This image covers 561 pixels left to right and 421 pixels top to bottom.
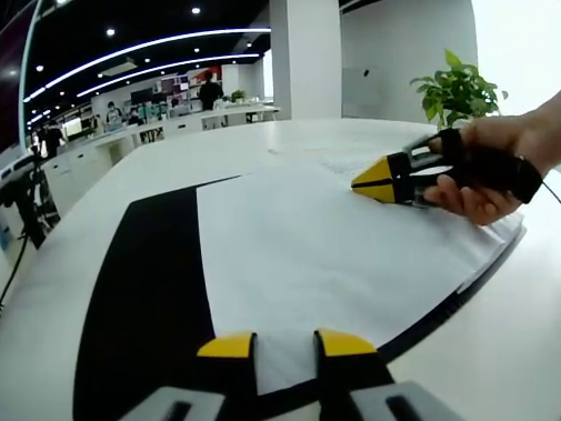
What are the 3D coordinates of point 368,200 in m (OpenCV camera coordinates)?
(0.096, -0.012, 0.244)

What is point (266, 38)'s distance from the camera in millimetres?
5147

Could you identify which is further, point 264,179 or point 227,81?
point 227,81

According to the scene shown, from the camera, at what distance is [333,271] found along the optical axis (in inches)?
6.23

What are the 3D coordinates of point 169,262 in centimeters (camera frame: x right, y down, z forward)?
(-9.7, 4.4, 18.3)

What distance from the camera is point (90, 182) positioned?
5.979 ft

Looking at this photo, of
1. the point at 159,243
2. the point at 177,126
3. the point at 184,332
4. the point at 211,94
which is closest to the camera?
the point at 184,332

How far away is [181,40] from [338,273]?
6.52 metres

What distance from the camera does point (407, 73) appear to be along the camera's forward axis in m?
2.27

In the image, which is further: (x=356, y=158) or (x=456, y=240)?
(x=356, y=158)

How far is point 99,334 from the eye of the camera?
0.366 feet

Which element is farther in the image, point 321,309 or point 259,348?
point 321,309

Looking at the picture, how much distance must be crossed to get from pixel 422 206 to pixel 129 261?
30.1 centimetres

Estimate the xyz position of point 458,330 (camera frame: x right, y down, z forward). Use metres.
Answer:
(0.115, 0.075, 0.103)

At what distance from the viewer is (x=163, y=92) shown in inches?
160.66

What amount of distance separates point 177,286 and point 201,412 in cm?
12.4

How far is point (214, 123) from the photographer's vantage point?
14.628 feet

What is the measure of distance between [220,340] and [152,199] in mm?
280

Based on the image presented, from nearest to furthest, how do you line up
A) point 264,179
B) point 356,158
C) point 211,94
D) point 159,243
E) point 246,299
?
point 246,299, point 159,243, point 264,179, point 356,158, point 211,94

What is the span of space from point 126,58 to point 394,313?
6839 millimetres

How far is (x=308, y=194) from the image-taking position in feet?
0.88

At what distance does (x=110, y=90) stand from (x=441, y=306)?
7.87m

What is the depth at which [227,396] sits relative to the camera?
0.06 meters
